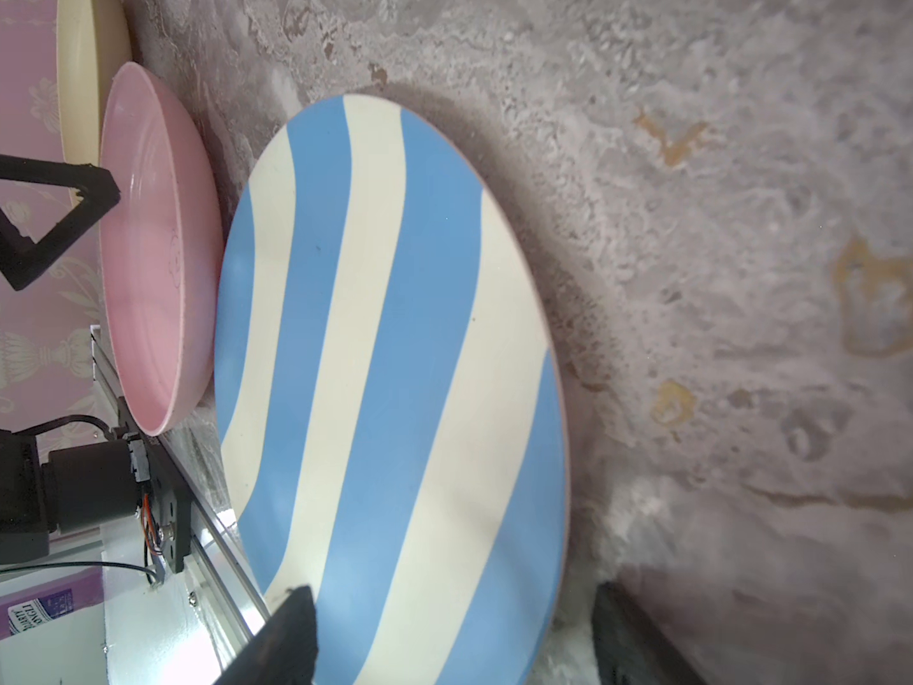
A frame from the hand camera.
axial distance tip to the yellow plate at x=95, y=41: 0.28 m.
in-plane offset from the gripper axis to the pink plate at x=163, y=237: Left by 0.20 m and up by 0.03 m.
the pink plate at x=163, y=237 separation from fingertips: 0.31 m.
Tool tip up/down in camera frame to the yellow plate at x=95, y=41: Up.
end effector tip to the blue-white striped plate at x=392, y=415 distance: 0.06 m.
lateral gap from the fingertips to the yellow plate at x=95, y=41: Left by 0.24 m.
